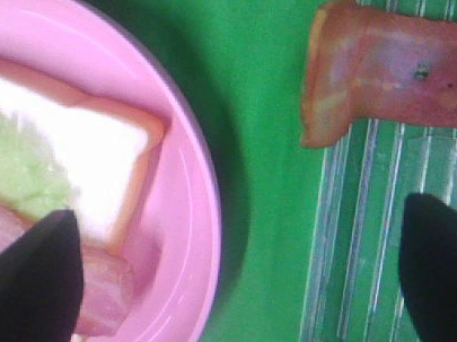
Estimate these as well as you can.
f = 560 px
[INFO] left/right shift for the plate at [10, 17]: Left: 95mm
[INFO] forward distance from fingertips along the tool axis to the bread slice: 114mm
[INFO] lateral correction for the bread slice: Left: 51mm
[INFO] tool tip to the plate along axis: 150mm
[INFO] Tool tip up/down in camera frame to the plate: Up
